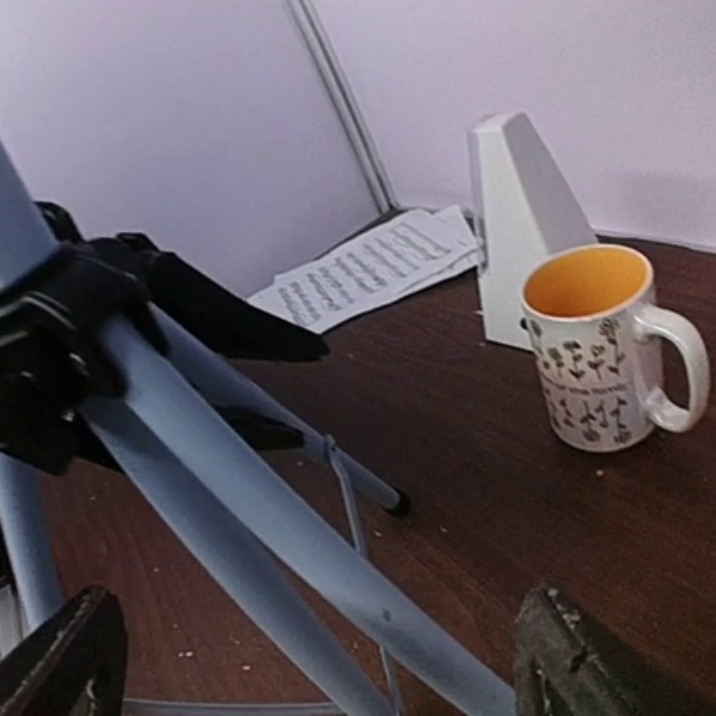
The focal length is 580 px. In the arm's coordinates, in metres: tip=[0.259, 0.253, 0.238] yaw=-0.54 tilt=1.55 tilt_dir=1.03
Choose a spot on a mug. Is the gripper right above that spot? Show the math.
Mug: at (593, 322)
Where the gripper would land: below the picture
Offset right in the picture ≈ 0.130 m
Offset up in the picture ≈ 0.210 m
Picture right, in the arm's axes = (cos(yaw), sin(yaw)) = (cos(-0.54), sin(-0.54)) = (0.858, -0.514)
Picture up, in the arm's axes = (-sin(yaw), cos(yaw)) = (0.514, 0.858)
Move = offset right × picture right + offset up × picture up = 0.130 × (0.858, -0.514) + 0.210 × (0.514, 0.858) = (0.219, 0.113) m
Target = tip + move = (0.259, 0.253) + (0.219, 0.113) = (0.478, 0.366) m
Distance to move = √(0.219² + 0.113²) = 0.246 m
Lined up (within 0.02 m)? 0.246 ≥ 0.02, so no
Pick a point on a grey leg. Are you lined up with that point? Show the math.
Grey leg: at (240, 564)
Where the gripper would land: below the picture
Offset right in the picture ≈ -0.046 m
Offset up in the picture ≈ 0.066 m
Picture right, in the arm's axes = (cos(yaw), sin(yaw)) = (cos(-0.54), sin(-0.54)) = (0.858, -0.514)
Picture up, in the arm's axes = (-sin(yaw), cos(yaw)) = (0.514, 0.858)
Move = offset right × picture right + offset up × picture up = -0.046 × (0.858, -0.514) + 0.066 × (0.514, 0.858) = (-0.006, 0.080) m
Target = tip + move = (0.259, 0.253) + (-0.006, 0.080) = (0.253, 0.333) m
Distance to move = √((-0.006)² + 0.080²) = 0.080 m
Lined up (within 0.02 m)? 0.080 ≥ 0.02, so no
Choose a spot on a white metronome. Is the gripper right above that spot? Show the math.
White metronome: at (528, 217)
Where the gripper would land: below the picture
Offset right in the picture ≈ 0.146 m
Offset up in the picture ≈ 0.350 m
Picture right, in the arm's axes = (cos(yaw), sin(yaw)) = (cos(-0.54), sin(-0.54)) = (0.858, -0.514)
Picture up, in the arm's axes = (-sin(yaw), cos(yaw)) = (0.514, 0.858)
Move = offset right × picture right + offset up × picture up = 0.146 × (0.858, -0.514) + 0.350 × (0.514, 0.858) = (0.305, 0.225) m
Target = tip + move = (0.259, 0.253) + (0.305, 0.225) = (0.564, 0.478) m
Distance to move = √(0.305² + 0.225²) = 0.379 m
Lined up (within 0.02 m)? 0.379 ≥ 0.02, so no
